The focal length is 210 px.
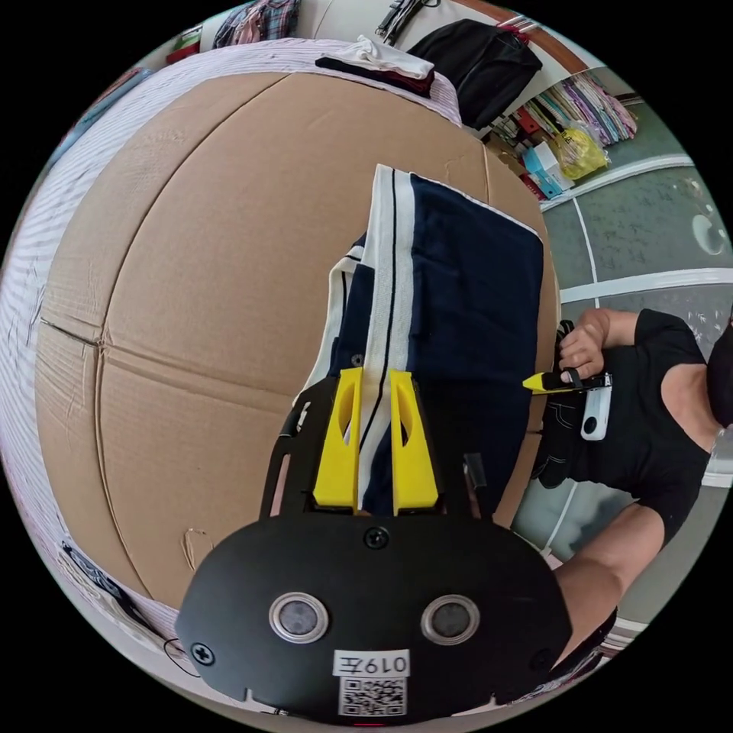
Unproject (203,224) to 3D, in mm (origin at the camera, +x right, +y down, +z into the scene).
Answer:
(-209, -183, 182)

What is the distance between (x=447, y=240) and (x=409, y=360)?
18.5cm

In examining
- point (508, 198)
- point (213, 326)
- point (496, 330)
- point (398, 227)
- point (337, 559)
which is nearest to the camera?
point (337, 559)

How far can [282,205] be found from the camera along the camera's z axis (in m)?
0.21

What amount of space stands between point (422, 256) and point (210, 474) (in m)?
0.38

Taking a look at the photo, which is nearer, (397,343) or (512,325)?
(397,343)

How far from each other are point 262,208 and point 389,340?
0.24 meters

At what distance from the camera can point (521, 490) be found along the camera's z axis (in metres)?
0.40

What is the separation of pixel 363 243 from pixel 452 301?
135 mm

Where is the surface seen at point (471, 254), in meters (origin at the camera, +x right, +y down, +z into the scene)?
(0.155, -0.176, 0.277)

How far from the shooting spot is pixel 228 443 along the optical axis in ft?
0.68

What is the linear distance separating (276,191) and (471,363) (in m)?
0.35

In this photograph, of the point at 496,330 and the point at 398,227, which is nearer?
the point at 398,227

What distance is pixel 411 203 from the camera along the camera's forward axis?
0.800ft

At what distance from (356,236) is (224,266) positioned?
6.56 inches

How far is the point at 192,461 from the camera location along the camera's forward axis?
191 mm

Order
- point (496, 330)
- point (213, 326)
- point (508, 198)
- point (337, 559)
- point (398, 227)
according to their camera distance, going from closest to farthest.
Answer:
point (337, 559) → point (213, 326) → point (398, 227) → point (496, 330) → point (508, 198)

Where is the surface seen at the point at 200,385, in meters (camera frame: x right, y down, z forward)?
(-0.189, 0.016, 0.196)

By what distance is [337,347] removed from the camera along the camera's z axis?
8.79 inches

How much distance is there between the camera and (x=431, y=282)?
0.25m

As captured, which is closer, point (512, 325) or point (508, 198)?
point (512, 325)

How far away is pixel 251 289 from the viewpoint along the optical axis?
0.21m

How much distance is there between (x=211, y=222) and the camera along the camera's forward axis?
0.19 m
